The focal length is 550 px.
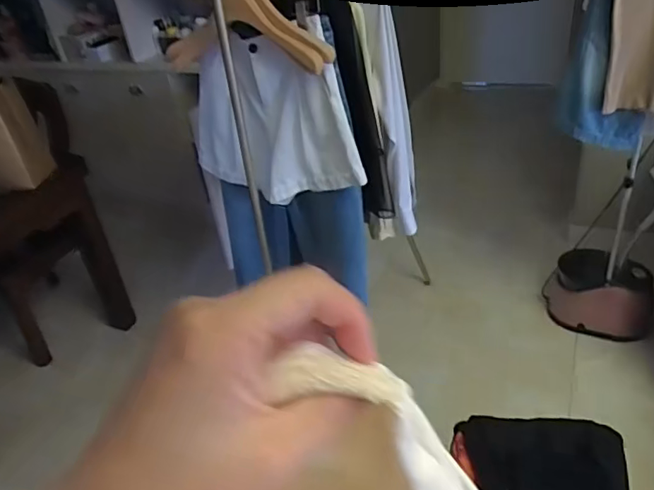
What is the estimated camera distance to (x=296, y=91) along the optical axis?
3.882 feet

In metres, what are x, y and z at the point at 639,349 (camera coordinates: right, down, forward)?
(1.047, 0.349, 1.828)

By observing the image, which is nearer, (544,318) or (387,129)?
(387,129)

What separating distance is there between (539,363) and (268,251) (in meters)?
1.01

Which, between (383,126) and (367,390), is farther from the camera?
(383,126)

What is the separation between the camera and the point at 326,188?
1296mm

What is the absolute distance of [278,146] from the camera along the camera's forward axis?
1.27 metres

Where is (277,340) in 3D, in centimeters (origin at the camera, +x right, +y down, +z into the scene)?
(-1.7, 3.4, 19.3)

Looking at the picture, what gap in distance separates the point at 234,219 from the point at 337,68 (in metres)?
0.52

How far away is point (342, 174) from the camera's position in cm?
126.3

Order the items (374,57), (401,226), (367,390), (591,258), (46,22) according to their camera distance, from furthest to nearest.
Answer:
(46,22)
(591,258)
(401,226)
(374,57)
(367,390)

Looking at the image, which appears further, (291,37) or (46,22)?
(46,22)

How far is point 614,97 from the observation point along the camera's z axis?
1.38m

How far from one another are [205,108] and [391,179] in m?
0.49

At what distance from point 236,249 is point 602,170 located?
4.635 ft

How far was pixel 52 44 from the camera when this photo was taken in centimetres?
238.5

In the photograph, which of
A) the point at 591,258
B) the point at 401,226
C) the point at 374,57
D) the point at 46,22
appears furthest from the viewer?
the point at 46,22

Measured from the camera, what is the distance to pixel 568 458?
0.93m

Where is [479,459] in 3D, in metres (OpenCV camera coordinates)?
(0.281, 0.394, 1.003)

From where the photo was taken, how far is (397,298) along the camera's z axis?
2505 millimetres

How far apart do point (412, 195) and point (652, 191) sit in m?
0.78

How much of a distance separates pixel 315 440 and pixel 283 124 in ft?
3.69

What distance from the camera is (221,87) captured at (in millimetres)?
1262
